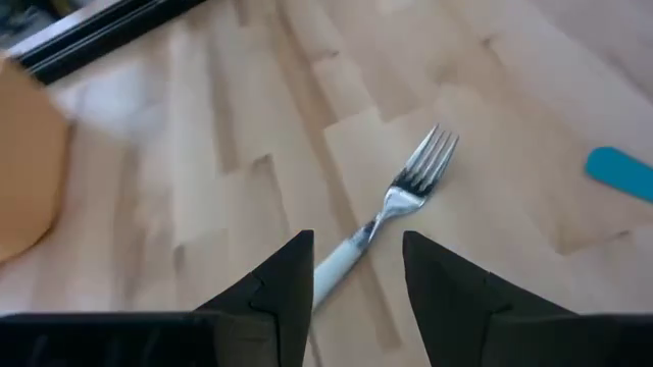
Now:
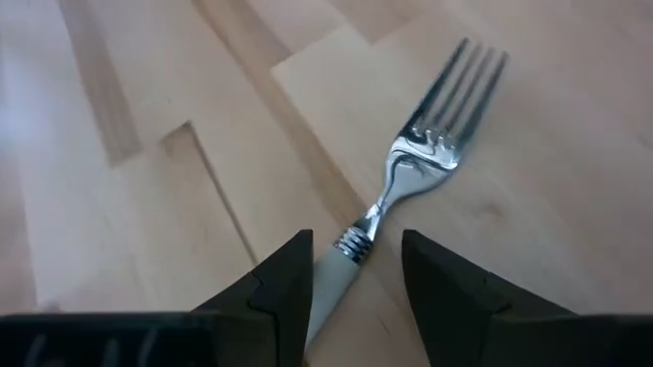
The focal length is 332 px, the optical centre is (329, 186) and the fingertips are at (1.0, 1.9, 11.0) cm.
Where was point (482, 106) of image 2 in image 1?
[442, 168]
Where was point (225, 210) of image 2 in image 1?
[279, 211]
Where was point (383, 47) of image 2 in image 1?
[391, 125]
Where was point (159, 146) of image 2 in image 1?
[249, 166]
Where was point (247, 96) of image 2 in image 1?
[305, 144]
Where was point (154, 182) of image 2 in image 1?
[242, 188]
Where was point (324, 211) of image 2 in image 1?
[337, 223]
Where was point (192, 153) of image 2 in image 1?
[266, 175]
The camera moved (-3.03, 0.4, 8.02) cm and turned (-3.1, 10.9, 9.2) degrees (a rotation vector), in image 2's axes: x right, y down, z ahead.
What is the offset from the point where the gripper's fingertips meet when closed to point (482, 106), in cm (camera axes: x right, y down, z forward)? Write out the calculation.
In image 1: (442, 168)
Lens distortion: small
With the camera's turn undone = (442, 168) rotated by (3.1, -10.9, -9.2) degrees = (370, 139)
Parallax in x = 370 − 482 = -112 px
Pixels from centre = 370 − 329 = 41 px
Depth = (focal length × move right − pixels from centre × move ahead) / parallax = (332 × (-3.03) − 41 × 8.02) / (-112) = (-1005.96 − 328.82) / (-112) = -1334.78 / (-112) = 11.9 cm
Right of the camera = (x − centre x) × depth / focal length = (482 − 329) × 11.9 / 332 = 5.5 cm
Down from the camera = (y − centre y) × depth / focal length = (106 − 186) × 11.9 / 332 = -2.9 cm
Offset = (right, down, depth) − fingertips = (5.5, -2.9, 11.9) − (1.0, 1.9, 11.0) = (4.5, -4.8, 0.9) cm
Between the fingers? no
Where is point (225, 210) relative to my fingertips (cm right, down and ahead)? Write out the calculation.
In image 1: (279, 211)
Lens distortion: small
With the camera's turn undone = (279, 211) rotated by (3.1, -10.9, -9.2) degrees = (216, 207)
Parallax in x = 216 − 225 = -9 px, too small to triangulate
Estimated depth ≈ 12.5 cm
Right of the camera = (x − centre x) × depth / focal length = (225 − 329) × 12.5 / 332 = -3.9 cm
Down from the camera = (y − centre y) × depth / focal length = (210 − 186) × 12.5 / 332 = 0.9 cm
Offset = (right, down, depth) − fingertips = (-3.9, 0.9, 12.5) − (1.0, 1.9, 11.0) = (-4.9, -1.0, 1.5) cm
Between the fingers? no
